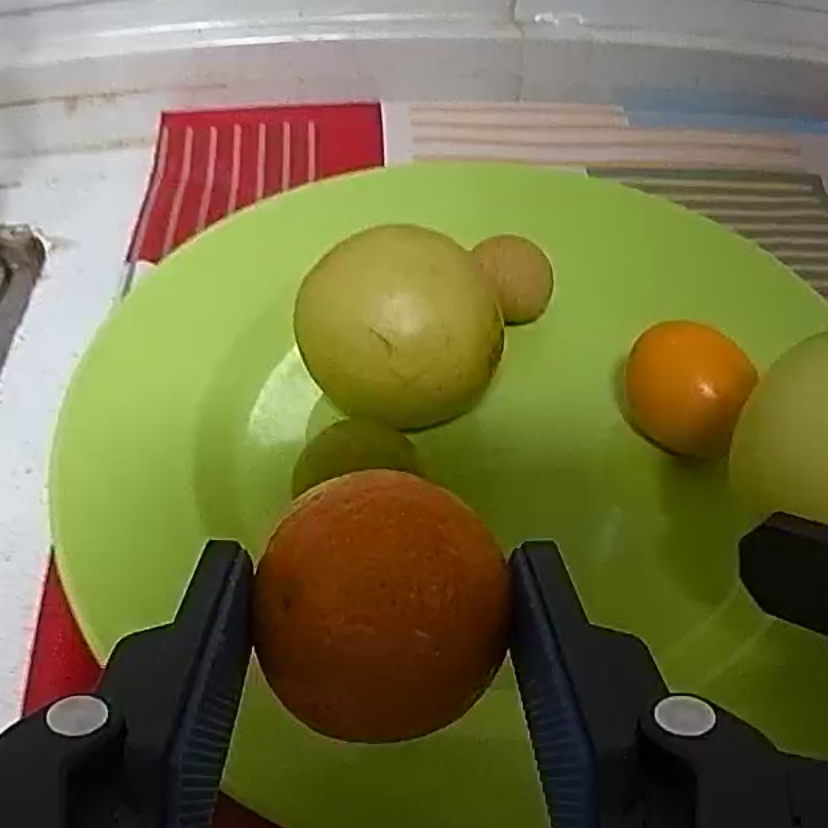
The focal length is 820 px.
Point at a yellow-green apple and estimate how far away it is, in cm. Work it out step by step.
Position in the image: (396, 326)
Endpoints: (367, 228), (433, 427)
Size in pixels = sqrt((433 - 367)**2 + (427 - 228)**2) = 210 px
Real size ~ 5.0 cm
Distance = focal length * real size / size in pixels = 820 * 5.0 / 210 = 19.5 cm
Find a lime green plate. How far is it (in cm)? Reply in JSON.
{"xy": [603, 516], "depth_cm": 19.1}
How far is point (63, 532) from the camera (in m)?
0.167
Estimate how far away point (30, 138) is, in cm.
32.2
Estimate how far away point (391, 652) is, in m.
0.100
